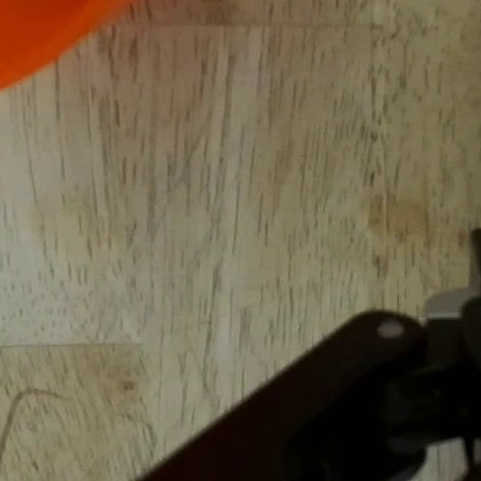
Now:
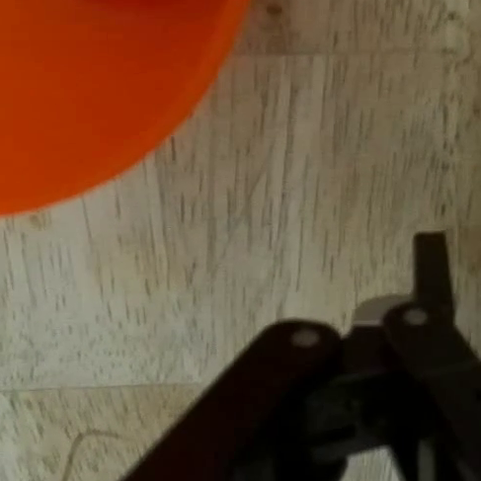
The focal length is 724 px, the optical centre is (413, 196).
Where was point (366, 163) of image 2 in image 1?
[300, 131]
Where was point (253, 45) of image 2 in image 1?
[193, 15]
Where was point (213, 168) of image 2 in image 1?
[154, 131]
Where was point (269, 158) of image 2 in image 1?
[207, 123]
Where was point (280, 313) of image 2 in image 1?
[217, 276]
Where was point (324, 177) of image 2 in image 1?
[259, 143]
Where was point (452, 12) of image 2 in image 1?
out of view
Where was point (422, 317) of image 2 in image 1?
on the gripper
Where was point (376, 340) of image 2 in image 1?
on the gripper
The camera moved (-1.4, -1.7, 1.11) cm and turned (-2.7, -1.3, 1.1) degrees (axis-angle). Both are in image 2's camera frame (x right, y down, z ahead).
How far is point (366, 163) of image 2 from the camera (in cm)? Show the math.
Same point in image 1: (300, 131)
Lens distortion: small
Without the rotation = (300, 131) rotated by (2.7, 1.3, -1.1) degrees = (315, 99)
Parallax in y = 99 - 163 = -64 px
Pixels from centre = 99 - 196 = -97 px
Depth = (focal length * move down - pixels from centre * move ahead) / parallax = (724 * (-1.7) - (-97) * 1.11) / (-64) = (-1230.8 - (-107.67)) / (-64) = -1123.13 / (-64) = 17.5 cm
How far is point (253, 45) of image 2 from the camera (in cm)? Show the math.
Same point in image 1: (193, 15)
Lens distortion: small
Without the rotation = (193, 15) rotated by (2.7, 1.3, -1.1) degrees = (204, -16)
Parallax in y = -16 - 45 = -61 px
Pixels from centre = -16 - 196 = -212 px
Depth = (focal length * move down - pixels from centre * move ahead) / parallax = (724 * (-1.7) - (-212) * 1.11) / (-61) = (-1230.8 - (-235.32)) / (-61) = -995.48 / (-61) = 16.3 cm
